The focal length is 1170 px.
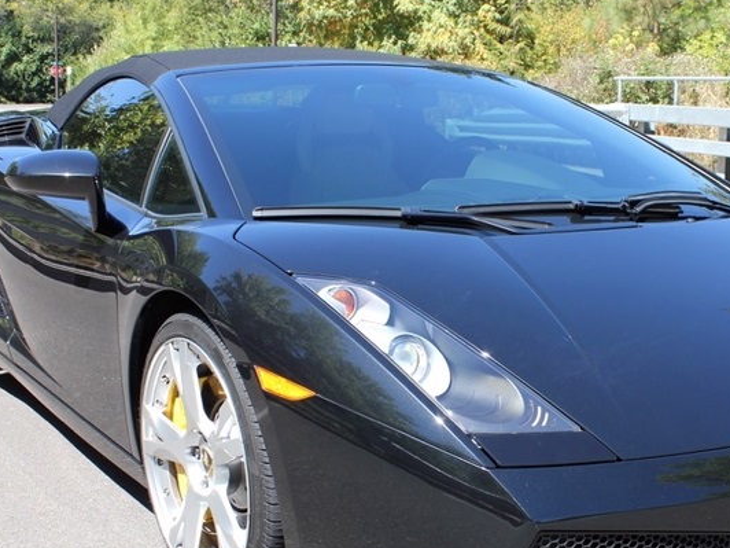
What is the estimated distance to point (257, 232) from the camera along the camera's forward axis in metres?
2.84

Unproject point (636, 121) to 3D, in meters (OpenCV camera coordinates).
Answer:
(3.26, -1.84, 13.98)

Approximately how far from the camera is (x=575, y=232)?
2964 millimetres

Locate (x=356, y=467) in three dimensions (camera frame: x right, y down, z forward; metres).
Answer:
(-0.02, 0.38, 2.31)

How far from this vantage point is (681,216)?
3.21 meters

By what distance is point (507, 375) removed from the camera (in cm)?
230

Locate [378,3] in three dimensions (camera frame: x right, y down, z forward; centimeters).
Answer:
(41, -791, 3484)

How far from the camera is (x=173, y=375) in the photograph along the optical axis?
2.92m

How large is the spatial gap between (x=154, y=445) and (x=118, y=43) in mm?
62091

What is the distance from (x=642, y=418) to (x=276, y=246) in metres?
0.96

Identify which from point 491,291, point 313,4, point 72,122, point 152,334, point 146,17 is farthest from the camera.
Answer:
point 146,17

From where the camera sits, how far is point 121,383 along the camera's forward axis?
3220 mm

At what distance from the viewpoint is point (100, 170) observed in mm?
3622

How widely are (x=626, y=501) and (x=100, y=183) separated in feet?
6.73

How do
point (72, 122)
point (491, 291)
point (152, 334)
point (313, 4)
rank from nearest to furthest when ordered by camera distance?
point (491, 291) < point (152, 334) < point (72, 122) < point (313, 4)

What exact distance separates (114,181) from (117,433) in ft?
2.55

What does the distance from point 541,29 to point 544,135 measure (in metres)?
36.5

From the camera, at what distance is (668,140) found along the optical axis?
13.3 meters

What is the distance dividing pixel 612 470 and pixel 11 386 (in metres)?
3.42

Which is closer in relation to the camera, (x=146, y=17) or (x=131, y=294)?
(x=131, y=294)

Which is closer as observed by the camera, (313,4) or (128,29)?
(313,4)

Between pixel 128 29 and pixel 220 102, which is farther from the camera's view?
pixel 128 29

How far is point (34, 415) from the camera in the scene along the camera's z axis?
4.56 metres
